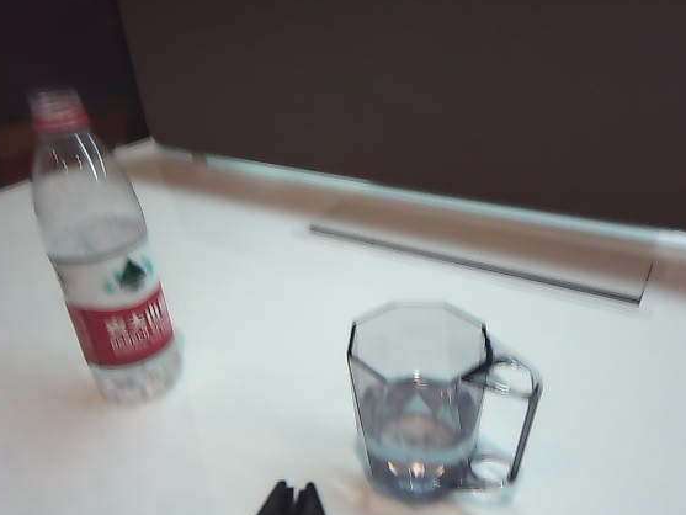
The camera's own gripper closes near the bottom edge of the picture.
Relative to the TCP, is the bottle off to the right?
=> no
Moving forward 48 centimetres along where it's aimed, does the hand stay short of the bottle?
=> no
